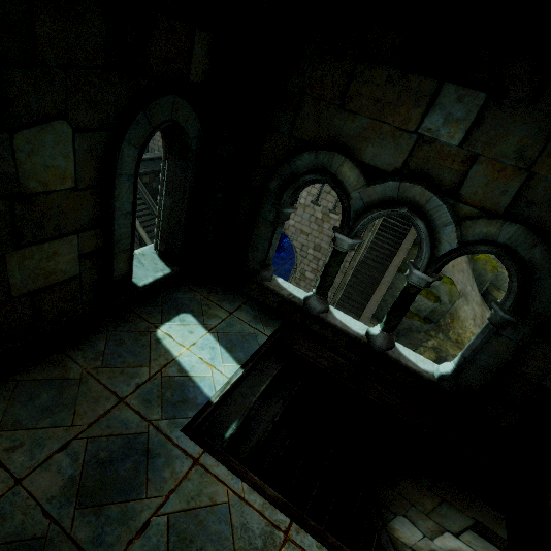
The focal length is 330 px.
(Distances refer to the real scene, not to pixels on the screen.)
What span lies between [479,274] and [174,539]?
88.7ft

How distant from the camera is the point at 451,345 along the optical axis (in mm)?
20998

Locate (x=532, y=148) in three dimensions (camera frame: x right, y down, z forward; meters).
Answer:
(2.24, -1.11, 3.01)

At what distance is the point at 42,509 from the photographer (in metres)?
2.29

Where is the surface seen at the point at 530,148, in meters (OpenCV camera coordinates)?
(2.23, -1.11, 3.02)

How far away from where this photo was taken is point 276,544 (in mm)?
2559

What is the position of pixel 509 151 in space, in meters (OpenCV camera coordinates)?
(2.10, -1.12, 3.09)

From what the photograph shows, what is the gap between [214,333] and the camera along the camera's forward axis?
424 centimetres

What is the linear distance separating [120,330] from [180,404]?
1.23 metres

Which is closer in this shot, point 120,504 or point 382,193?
point 120,504

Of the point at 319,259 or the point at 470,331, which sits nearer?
the point at 319,259

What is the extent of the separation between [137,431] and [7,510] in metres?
0.98

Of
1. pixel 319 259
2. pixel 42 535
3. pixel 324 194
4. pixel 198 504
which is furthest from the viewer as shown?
pixel 319 259

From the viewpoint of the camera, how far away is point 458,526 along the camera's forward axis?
475 centimetres

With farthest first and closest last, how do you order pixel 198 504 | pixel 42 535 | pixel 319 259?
pixel 319 259, pixel 198 504, pixel 42 535

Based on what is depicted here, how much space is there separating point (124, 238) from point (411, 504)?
5516 mm

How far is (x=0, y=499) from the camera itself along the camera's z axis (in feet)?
7.41

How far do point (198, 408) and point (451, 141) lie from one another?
361 centimetres

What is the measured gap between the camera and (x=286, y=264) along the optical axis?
84.0ft

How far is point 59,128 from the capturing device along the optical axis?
2.47 m

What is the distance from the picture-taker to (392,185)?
360cm

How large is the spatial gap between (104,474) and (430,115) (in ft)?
14.1

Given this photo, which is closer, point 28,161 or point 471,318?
point 28,161
